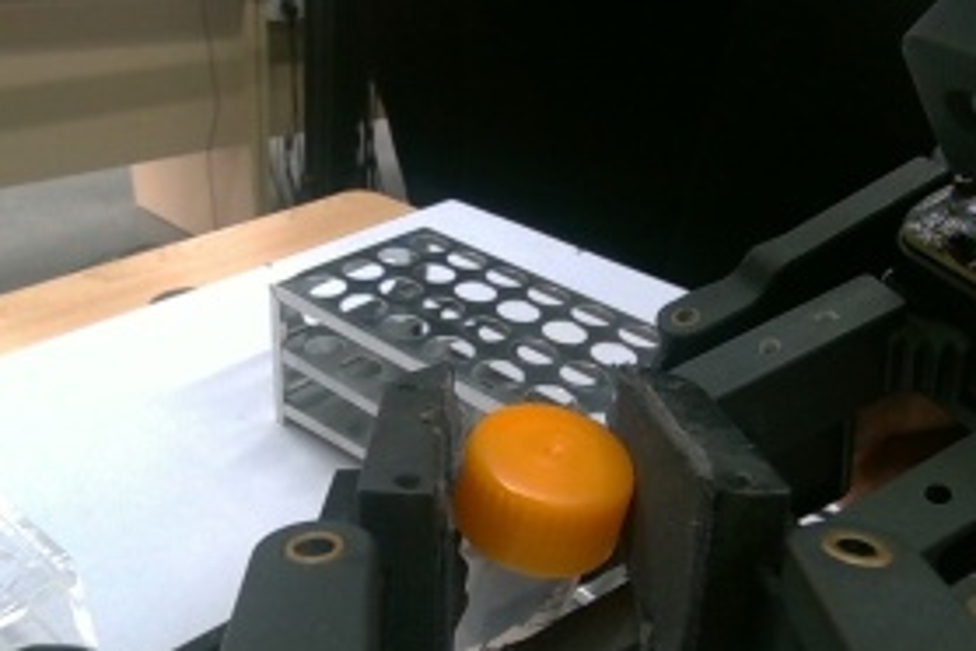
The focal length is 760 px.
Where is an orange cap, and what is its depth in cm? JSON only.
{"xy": [543, 491], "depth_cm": 8.9}
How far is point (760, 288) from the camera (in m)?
0.128
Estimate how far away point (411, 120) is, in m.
1.479
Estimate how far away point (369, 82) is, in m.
1.488
